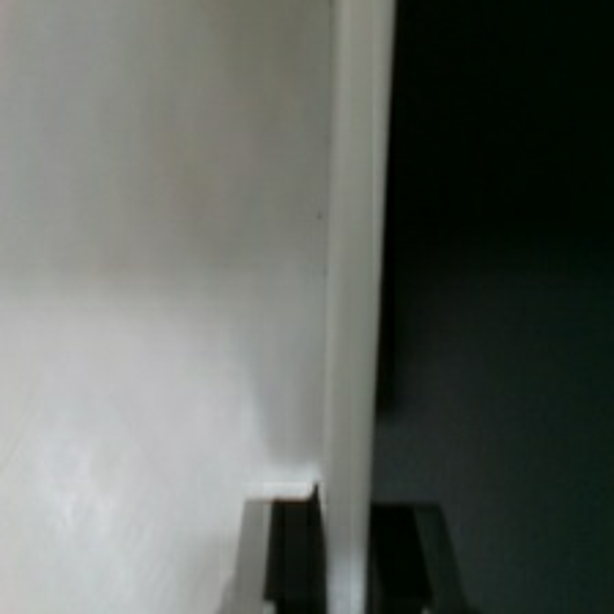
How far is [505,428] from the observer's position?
0.12m

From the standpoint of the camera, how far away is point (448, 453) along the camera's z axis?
0.12m

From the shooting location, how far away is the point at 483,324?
0.12m

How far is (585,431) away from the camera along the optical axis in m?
0.12

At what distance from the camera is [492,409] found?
0.391 feet

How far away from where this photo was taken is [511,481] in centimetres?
12.3
